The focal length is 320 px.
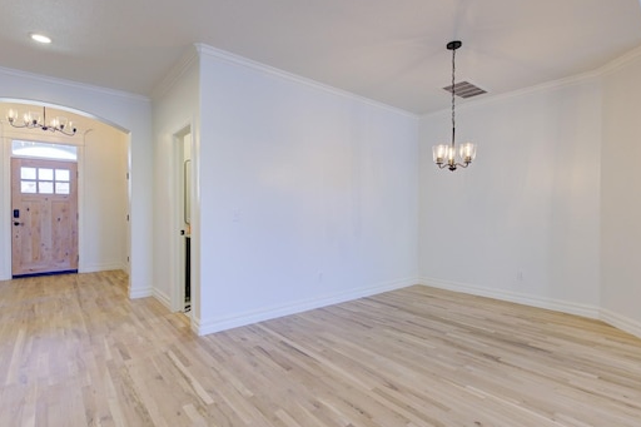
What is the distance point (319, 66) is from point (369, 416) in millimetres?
3443

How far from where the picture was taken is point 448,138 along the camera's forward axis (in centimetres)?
539

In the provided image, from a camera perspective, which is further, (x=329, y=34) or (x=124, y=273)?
(x=124, y=273)

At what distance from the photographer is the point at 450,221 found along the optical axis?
533cm

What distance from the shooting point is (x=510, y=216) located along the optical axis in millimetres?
4681

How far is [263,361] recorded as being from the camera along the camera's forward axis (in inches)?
108

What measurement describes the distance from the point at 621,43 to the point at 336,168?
321cm

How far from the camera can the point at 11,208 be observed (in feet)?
18.9

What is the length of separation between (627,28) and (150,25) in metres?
4.32

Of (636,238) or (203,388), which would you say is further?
(636,238)

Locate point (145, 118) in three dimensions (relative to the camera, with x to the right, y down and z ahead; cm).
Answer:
(-261, -142, 476)

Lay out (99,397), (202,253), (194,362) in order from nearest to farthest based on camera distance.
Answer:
(99,397) → (194,362) → (202,253)

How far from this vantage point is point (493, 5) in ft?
8.71

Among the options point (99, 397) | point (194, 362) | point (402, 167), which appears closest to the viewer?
point (99, 397)

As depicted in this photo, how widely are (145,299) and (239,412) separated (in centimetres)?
316

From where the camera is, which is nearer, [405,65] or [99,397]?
[99,397]

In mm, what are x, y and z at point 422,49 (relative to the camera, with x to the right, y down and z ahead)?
(1044, -1686, 3354)

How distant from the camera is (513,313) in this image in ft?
13.4

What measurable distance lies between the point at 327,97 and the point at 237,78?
52.5 inches

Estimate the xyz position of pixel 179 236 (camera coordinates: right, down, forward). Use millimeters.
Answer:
(-1801, 287, 4086)

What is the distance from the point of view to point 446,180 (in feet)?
17.6

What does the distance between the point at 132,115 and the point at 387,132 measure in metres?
3.86

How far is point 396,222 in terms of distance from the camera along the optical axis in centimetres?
540
